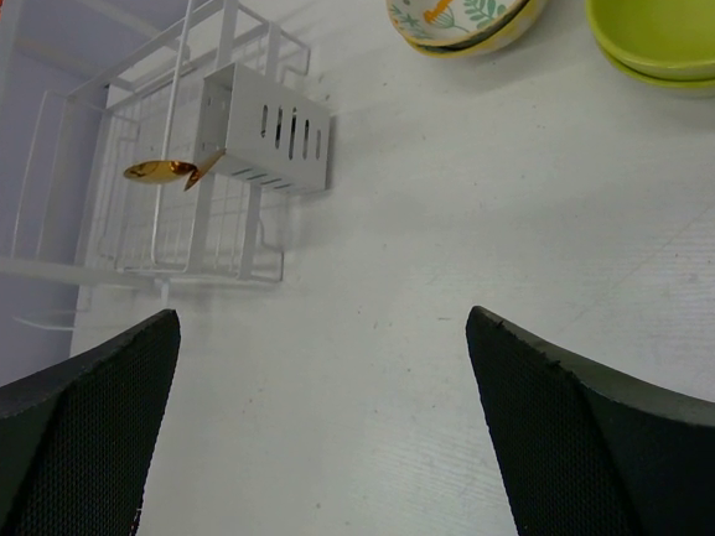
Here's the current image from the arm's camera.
Sideways, where's the golden spoon @ x=162, y=171 compared to the fingertips, in inches? Positive means right.
=> -4.6
how far to the green bowl @ x=653, y=4 from the fingertips
Report lengths in inches.
=> 10.6
Is the golden spoon @ x=162, y=171 still farther away than 4 inches along the line the tool tip is pointing?
=> yes
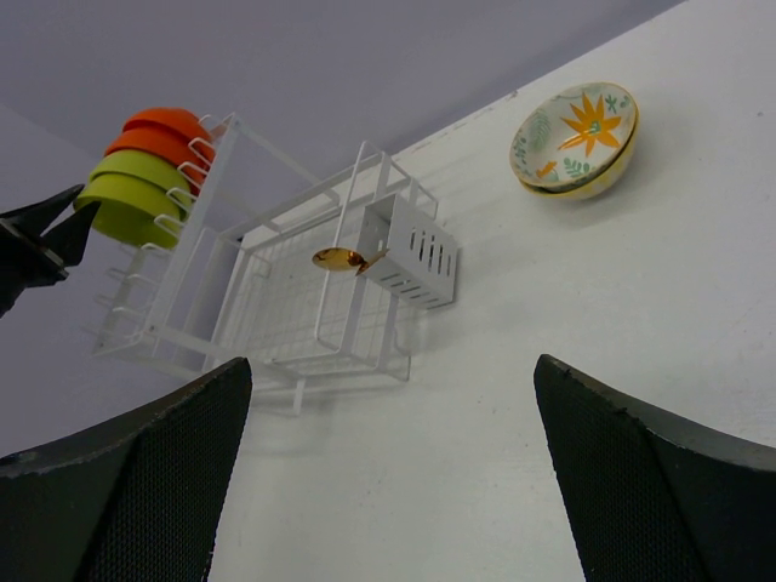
Sideways, where's the gold spoon compared to the fingertips, in inches? Use signs: + is right.
=> -2.0
how far to the cream bowl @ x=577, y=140 from the fingertips
Report lengths in inches.
=> 17.1
Is the gold spoon still farther away than 20 inches along the line the tool tip is pointing?
=> no
